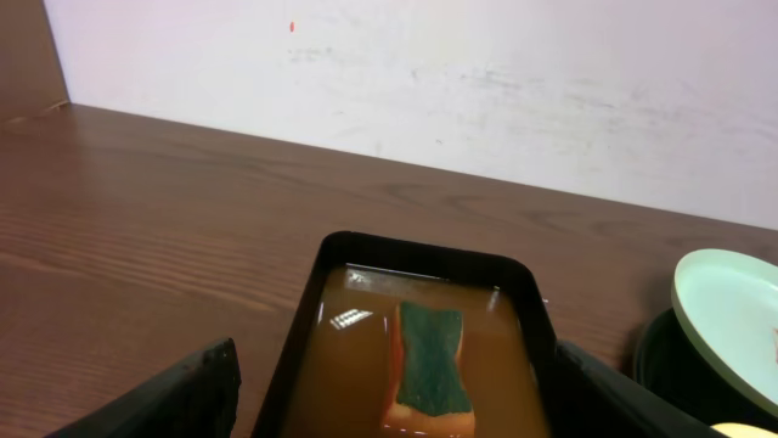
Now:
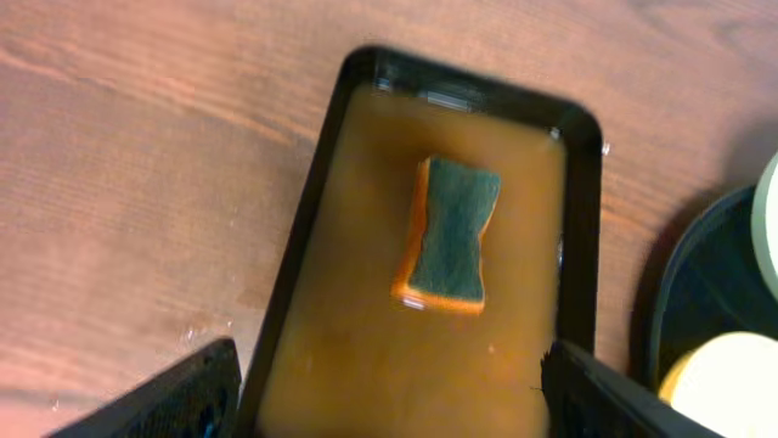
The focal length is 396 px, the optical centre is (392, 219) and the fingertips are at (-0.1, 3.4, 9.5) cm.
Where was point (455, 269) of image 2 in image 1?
[438, 386]
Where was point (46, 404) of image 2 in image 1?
out of view
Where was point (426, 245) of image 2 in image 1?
[407, 368]
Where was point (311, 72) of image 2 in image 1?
[293, 264]
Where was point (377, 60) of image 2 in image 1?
[348, 244]
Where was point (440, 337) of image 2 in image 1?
out of view
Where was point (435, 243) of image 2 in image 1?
[415, 366]
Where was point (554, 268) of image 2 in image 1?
[534, 389]
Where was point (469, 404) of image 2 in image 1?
out of view
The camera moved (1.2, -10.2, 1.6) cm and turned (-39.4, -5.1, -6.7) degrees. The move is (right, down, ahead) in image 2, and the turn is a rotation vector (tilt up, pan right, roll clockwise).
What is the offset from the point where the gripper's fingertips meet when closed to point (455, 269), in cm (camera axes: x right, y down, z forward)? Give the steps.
Match in image 1: (438, 386)
Lens distortion: small
With the camera's turn undone = (438, 386) rotated by (39.4, 5.1, 6.7) degrees = (470, 109)
Disparity in y = 109 - 269 = -160 px
Pixels from centre = 109 - 219 = -110 px
Depth = (focal length × move down - pixels from centre × move ahead) / disparity = (396 × (-10.2) - (-110) × 1.6) / (-160) = (-4039.2 - (-176)) / (-160) = -3863.2 / (-160) = 24.1 cm
Right of the camera = (x - centre x) × depth / focal length = (455 - 392) × 24.1 / 396 = 3.8 cm
Down from the camera = (y - centre y) × depth / focal length = (269 - 219) × 24.1 / 396 = 3.0 cm
Offset = (right, down, depth) - fingertips = (3.8, 3.0, 24.1) - (-0.1, 3.4, 9.5) = (3.9, -0.4, 14.6) cm
Is that point where the fingertips would close? no
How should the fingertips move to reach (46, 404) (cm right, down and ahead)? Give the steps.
Match in image 1: out of view, so can't triangulate
Estimated depth ≈ 21.4 cm
Right of the camera ≈ -18.9 cm
Down from the camera ≈ 10.1 cm
Offset = (right, down, depth) - fingertips = (-18.9, 10.1, 21.4) - (-0.1, 3.4, 9.5) = (-18.8, 6.7, 11.9) cm
Is that point where the fingertips would close? no
